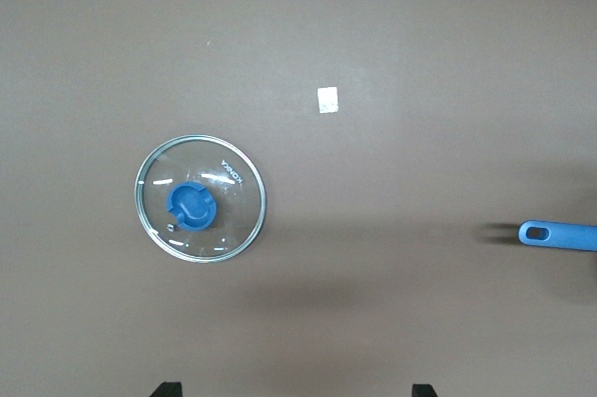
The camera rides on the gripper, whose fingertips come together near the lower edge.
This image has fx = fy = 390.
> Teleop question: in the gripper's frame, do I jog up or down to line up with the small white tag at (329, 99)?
up
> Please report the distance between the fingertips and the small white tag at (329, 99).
426 millimeters
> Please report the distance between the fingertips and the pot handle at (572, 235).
450 millimeters
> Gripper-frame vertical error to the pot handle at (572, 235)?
46 millimeters up
